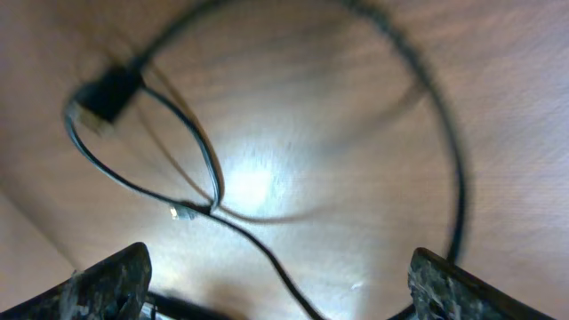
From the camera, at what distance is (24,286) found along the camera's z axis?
720 millimetres

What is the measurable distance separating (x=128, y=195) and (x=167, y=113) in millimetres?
178

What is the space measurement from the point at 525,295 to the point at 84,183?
48.6 centimetres

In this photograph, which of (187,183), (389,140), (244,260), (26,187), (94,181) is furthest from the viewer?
(26,187)

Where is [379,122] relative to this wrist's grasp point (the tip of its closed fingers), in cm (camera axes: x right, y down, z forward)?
(5.1, -5.4, 5.7)

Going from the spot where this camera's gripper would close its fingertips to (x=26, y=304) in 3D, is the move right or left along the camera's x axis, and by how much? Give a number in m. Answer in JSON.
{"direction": "left", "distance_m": 0.053}

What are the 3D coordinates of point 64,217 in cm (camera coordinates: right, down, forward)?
(-42.5, 11.4, 55.8)

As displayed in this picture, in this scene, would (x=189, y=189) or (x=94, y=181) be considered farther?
(x=94, y=181)

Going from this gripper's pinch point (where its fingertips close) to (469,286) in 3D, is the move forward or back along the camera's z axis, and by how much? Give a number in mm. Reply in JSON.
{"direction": "back", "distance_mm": 27}

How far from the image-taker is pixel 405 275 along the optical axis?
205 mm

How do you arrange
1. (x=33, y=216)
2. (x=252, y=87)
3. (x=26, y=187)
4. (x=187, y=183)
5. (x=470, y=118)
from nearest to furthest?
(x=470, y=118) → (x=252, y=87) → (x=187, y=183) → (x=26, y=187) → (x=33, y=216)

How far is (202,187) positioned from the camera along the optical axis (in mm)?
266

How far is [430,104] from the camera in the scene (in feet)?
0.442

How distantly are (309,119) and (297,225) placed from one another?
0.097 meters

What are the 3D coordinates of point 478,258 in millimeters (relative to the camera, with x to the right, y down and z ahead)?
(116, 59, 168)

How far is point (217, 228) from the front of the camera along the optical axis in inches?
11.60

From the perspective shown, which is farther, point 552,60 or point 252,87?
point 252,87

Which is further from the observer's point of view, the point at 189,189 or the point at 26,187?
the point at 26,187

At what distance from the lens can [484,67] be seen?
0.384 feet

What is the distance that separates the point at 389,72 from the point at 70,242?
2.544 ft

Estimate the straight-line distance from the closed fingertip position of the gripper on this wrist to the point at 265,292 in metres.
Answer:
0.258

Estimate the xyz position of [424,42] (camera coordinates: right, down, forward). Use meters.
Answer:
(0.061, -0.050, 0.122)

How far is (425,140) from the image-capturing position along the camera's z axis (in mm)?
145

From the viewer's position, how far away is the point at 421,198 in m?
0.164

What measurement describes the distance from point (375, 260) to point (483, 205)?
8.8cm

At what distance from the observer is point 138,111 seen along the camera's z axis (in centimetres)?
24.9

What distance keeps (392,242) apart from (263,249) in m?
0.127
